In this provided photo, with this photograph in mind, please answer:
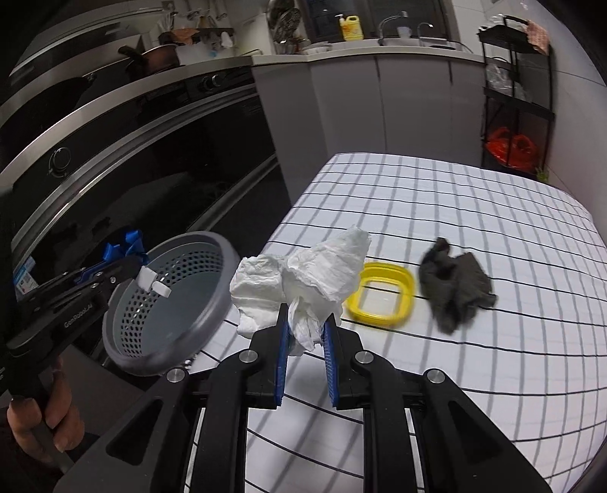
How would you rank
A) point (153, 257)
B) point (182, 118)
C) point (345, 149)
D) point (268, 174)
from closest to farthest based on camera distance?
point (153, 257), point (182, 118), point (268, 174), point (345, 149)

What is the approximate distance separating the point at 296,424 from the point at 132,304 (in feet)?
1.25

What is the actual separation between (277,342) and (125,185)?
508 mm

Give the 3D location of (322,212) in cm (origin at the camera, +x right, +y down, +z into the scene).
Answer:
(2.9, -7.6, 38.3)

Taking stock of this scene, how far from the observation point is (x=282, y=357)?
0.267 ft

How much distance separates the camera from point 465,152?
896 millimetres

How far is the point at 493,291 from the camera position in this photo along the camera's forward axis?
0.675 ft

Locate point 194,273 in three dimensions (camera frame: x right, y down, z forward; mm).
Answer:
(-227, 30, 444)

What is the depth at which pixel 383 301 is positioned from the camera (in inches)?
9.45

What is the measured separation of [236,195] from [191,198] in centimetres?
17.9

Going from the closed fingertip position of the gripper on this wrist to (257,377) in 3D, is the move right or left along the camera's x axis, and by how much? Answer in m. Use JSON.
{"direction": "left", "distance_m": 0.017}

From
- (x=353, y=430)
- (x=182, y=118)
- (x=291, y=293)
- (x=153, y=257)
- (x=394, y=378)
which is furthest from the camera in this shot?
(x=182, y=118)

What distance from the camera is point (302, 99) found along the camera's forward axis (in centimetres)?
93.2

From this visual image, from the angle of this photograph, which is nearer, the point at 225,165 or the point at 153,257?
the point at 153,257

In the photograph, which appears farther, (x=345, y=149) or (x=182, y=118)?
(x=345, y=149)

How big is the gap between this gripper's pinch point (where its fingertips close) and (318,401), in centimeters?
10.3

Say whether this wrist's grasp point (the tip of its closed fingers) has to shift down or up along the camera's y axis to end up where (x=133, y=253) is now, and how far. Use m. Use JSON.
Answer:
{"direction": "up", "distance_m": 0.042}

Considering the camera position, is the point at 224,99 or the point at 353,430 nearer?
the point at 353,430

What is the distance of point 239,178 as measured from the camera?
69.9 cm

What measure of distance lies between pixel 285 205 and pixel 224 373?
948 millimetres

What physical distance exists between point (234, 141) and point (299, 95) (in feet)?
1.69

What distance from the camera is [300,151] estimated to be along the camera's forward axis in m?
1.01

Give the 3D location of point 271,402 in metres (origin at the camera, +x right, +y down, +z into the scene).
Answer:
(-0.011, 0.045, 0.063)

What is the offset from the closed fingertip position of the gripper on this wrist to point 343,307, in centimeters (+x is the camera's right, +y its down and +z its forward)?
(4.1, 1.6, 11.6)

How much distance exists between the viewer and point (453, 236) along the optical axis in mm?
281

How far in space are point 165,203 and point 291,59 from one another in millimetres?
858

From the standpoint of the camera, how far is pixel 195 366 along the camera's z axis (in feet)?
0.74
